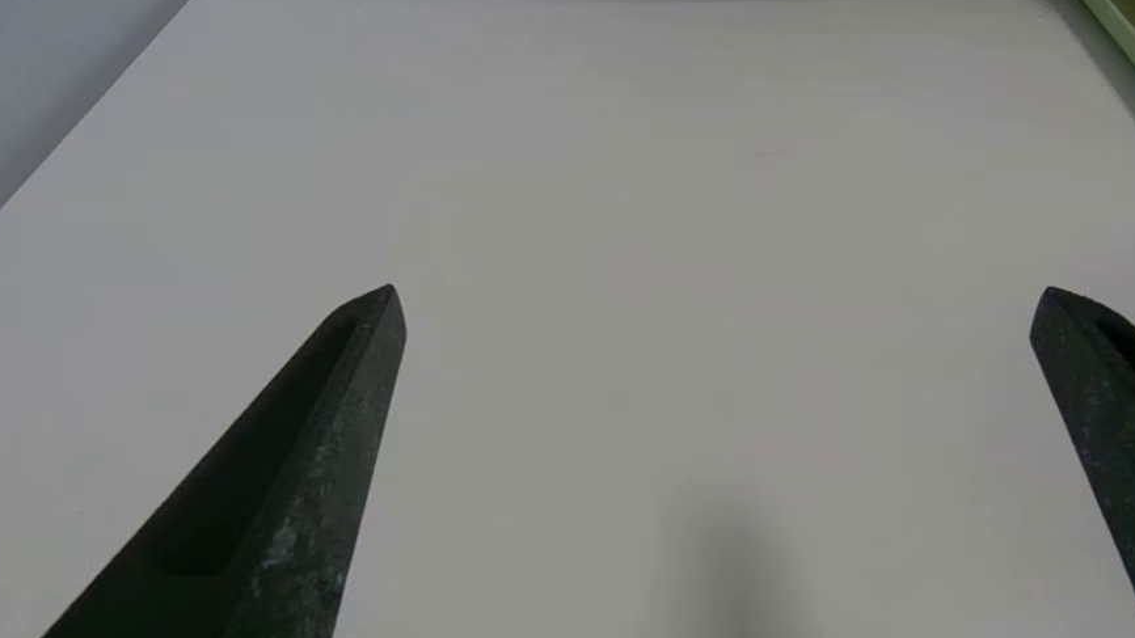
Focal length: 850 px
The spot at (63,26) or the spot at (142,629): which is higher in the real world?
It's the spot at (142,629).
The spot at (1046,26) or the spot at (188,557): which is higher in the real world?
It's the spot at (188,557).
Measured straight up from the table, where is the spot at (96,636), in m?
It's 0.115 meters up.
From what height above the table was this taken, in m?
The camera is at 0.179 meters.
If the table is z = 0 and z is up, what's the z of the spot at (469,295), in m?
It's 0.000 meters up.
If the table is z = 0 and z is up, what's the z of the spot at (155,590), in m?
It's 0.114 meters up.
